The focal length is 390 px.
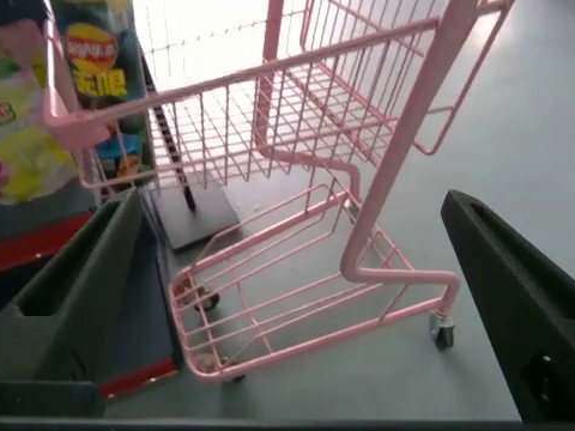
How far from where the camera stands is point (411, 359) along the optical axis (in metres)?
0.950

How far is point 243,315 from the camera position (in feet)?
3.306

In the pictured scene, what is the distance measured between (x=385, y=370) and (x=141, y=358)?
21.66 inches

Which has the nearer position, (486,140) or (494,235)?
(494,235)

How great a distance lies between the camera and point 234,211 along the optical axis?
1.245m

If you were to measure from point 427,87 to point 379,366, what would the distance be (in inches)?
28.34

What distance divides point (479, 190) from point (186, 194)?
0.959 m

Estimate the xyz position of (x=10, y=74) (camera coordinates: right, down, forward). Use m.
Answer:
(-0.371, -0.188, 0.498)

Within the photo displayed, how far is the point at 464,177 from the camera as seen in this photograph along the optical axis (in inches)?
54.25

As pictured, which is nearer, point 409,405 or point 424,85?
point 424,85

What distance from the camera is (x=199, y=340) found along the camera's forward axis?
0.930 meters

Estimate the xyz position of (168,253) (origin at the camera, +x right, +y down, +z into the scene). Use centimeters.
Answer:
(-35.6, 11.3, 114.6)

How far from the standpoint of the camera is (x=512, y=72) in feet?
5.894

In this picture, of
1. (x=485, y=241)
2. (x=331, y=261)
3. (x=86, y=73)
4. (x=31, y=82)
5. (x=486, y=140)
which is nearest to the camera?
(x=485, y=241)

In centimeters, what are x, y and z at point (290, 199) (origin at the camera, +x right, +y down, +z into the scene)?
(0.6, -5.0, 126.1)

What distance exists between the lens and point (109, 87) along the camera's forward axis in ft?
1.133

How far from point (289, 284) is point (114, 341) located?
46.5cm

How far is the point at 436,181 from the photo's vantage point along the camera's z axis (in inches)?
53.82

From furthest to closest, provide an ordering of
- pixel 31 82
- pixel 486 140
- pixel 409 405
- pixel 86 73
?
pixel 486 140 > pixel 409 405 > pixel 31 82 > pixel 86 73

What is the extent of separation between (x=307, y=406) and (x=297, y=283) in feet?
1.044

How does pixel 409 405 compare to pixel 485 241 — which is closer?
pixel 485 241

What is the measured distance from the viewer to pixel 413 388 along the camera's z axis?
90.7cm

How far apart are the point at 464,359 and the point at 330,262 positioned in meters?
0.398
